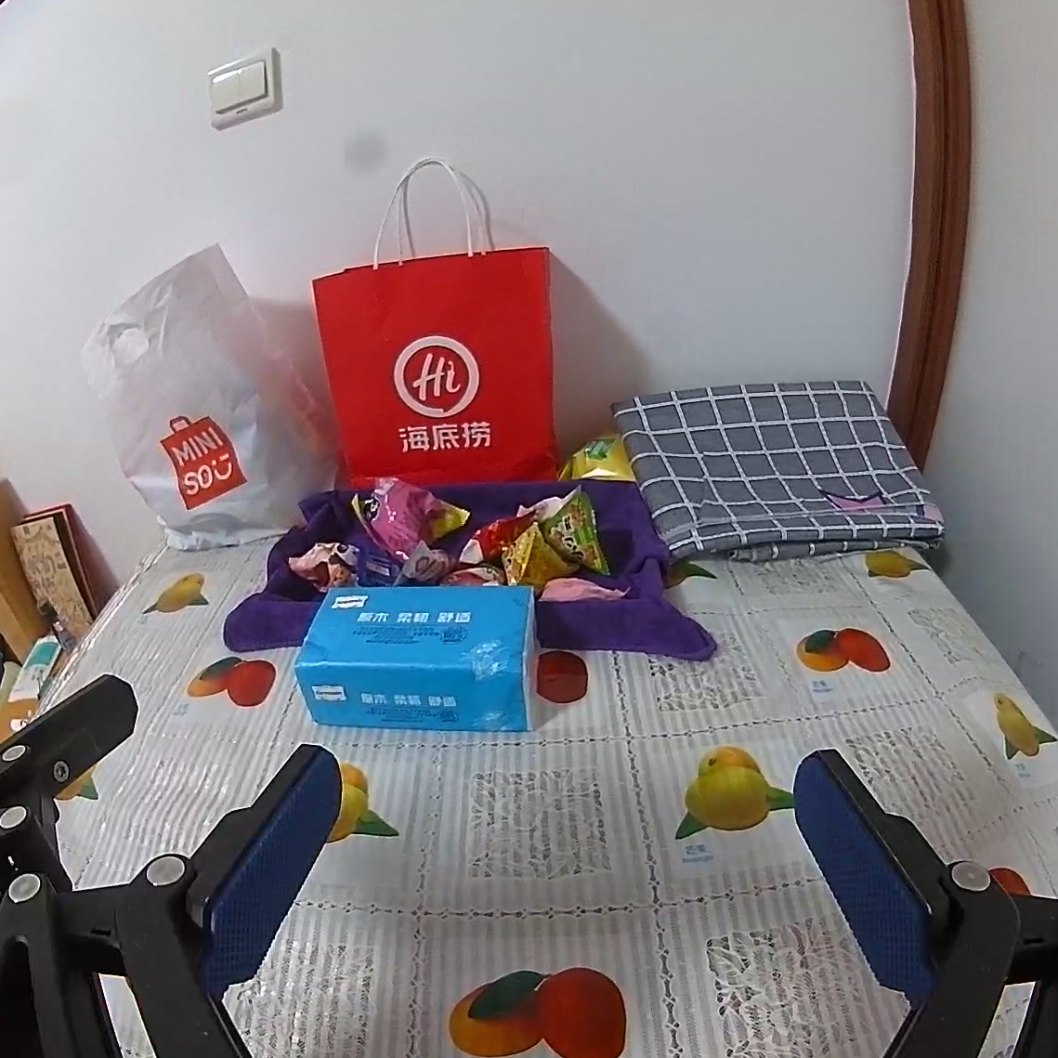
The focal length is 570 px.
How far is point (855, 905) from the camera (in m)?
0.08
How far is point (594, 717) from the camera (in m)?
0.38
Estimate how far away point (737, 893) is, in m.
0.27
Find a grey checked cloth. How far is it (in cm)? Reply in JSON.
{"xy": [740, 469], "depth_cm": 58.0}
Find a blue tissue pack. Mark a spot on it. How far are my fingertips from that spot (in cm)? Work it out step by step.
Where the fingertips would meet: at (574, 749), depth ≈ 12.9 cm
Blue tissue pack: at (441, 658), depth ≈ 34.2 cm
Ahead = object depth − fingertip depth = 34.2 − 12.9 = 21.3 cm
Right of the fingertips ≈ -7.9 cm
Down from the fingertips ≈ 0.4 cm
Straight-line distance = √(ahead² + right² + down²) = √(21.3² + (-7.9)² + 0.4²) = 22.7 cm
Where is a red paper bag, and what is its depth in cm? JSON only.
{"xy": [436, 347], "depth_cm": 50.2}
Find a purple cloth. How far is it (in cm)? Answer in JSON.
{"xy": [276, 616], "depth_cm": 42.3}
